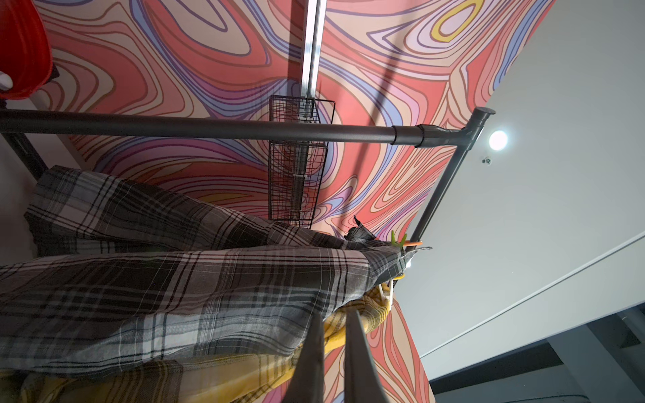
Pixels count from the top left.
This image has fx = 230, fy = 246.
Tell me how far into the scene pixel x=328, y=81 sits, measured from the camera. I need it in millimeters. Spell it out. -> four hundred eighty-two millimetres
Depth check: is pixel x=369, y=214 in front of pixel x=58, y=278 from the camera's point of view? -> no
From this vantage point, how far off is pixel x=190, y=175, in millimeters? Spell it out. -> five hundred seventy-three millimetres
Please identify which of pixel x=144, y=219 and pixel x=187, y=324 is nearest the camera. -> pixel x=187, y=324
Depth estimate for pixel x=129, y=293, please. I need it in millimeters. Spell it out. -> two hundred nineteen millimetres
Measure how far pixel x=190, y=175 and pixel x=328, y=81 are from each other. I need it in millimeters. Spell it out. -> four hundred three millimetres
